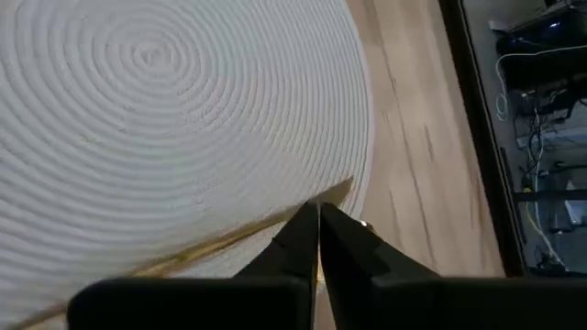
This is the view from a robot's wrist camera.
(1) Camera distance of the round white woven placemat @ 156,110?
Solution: 0.166 m.
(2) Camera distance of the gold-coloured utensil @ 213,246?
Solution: 0.174 m.
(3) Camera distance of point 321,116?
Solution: 0.236 m.
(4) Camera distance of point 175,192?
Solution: 0.166 m.
